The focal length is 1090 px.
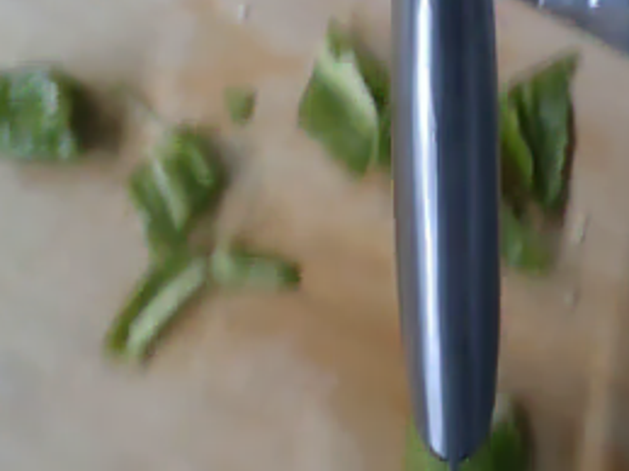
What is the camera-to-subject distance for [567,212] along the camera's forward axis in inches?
13.42

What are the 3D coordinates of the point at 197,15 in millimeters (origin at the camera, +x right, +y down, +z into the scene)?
(-36, -70, 357)

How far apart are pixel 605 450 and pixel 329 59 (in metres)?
0.151

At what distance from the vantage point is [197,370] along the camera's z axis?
0.352 meters

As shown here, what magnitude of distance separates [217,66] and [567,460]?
166mm

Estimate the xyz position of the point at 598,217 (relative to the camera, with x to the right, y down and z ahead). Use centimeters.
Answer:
(9.0, -0.6, 34.0)

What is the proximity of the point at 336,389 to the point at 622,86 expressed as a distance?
133mm

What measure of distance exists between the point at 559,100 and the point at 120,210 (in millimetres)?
143

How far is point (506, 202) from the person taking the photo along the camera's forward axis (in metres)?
0.338

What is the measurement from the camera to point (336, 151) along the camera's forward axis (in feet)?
1.123

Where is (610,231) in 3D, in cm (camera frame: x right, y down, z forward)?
(9.4, -0.1, 33.9)

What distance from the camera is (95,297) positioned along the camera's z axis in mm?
356

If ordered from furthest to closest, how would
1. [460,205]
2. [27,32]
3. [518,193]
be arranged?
1. [27,32]
2. [518,193]
3. [460,205]

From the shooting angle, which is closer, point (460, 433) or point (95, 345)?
point (460, 433)

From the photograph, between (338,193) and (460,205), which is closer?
(460,205)

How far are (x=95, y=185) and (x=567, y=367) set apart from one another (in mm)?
159

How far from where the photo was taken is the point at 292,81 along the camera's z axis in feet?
1.157

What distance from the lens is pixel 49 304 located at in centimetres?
35.8

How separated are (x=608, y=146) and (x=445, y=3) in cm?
20.6

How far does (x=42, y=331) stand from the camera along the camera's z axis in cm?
35.8

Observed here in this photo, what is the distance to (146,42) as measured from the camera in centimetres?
35.8

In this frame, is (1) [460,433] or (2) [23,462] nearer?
(1) [460,433]

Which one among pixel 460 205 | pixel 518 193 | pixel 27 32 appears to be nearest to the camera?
pixel 460 205
